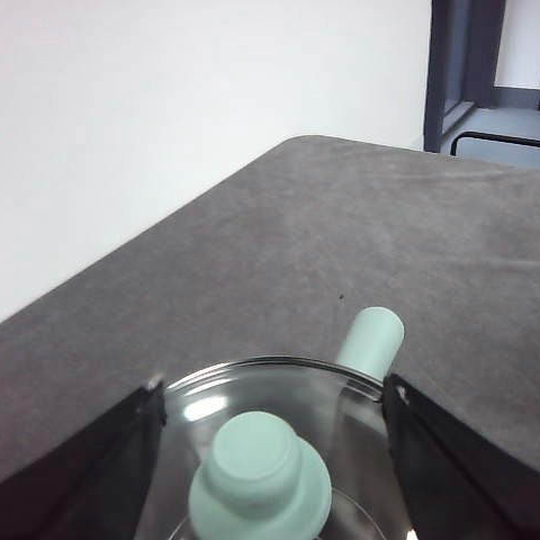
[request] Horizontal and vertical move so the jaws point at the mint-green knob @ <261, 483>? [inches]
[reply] Left 0.2 in, down 1.9 in.
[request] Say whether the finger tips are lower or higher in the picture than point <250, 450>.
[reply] Higher.
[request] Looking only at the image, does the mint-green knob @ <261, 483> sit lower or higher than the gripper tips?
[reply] Lower.
